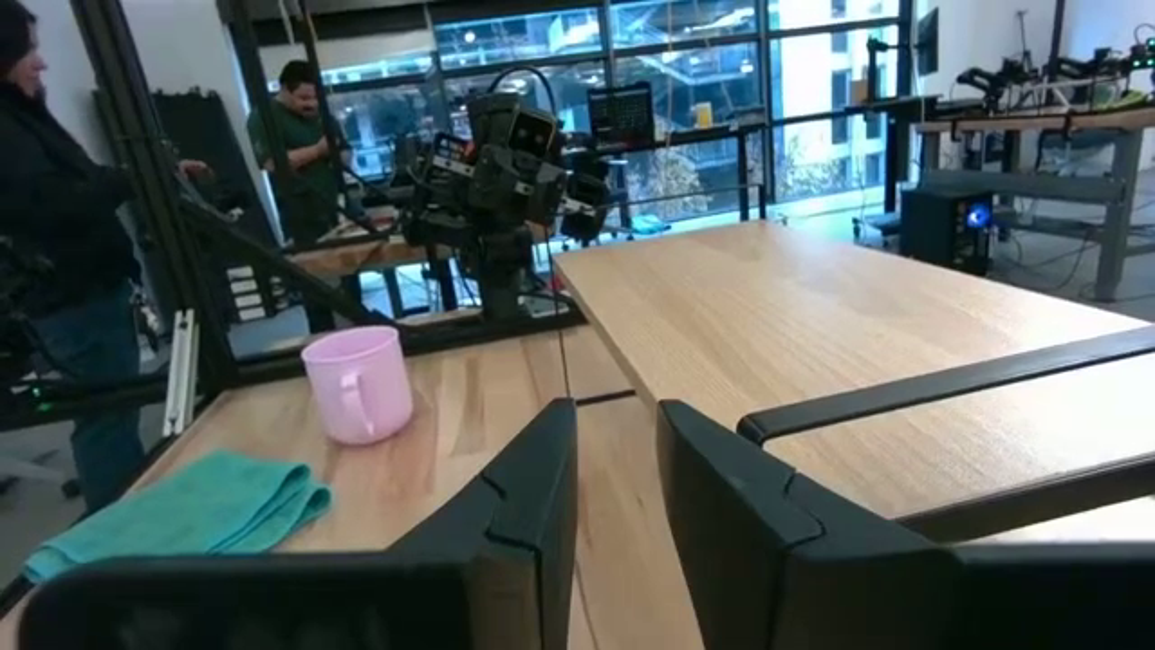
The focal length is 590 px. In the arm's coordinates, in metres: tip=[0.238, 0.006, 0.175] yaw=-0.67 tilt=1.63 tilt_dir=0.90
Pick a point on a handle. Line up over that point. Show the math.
Handle: at (351, 381)
Where the gripper would land: (655, 646)
Offset right in the picture ≈ -0.222 m
Offset up in the picture ≈ 0.364 m
Picture right, in the arm's axes = (cos(yaw), sin(yaw)) = (cos(-0.67), sin(-0.67)) = (0.784, -0.621)
Picture up, in the arm's axes = (-sin(yaw), cos(yaw)) = (0.621, 0.784)
Move = offset right × picture right + offset up × picture up = -0.222 × (0.784, -0.621) + 0.364 × (0.621, 0.784) = (0.052, 0.423) m
Target = tip + move = (0.238, 0.006) + (0.052, 0.423) = (0.290, 0.429) m
Distance to move = √(0.052² + 0.423²) = 0.426 m
Lined up before moving (within 0.02 m)? 0.426 ≥ 0.02, so no
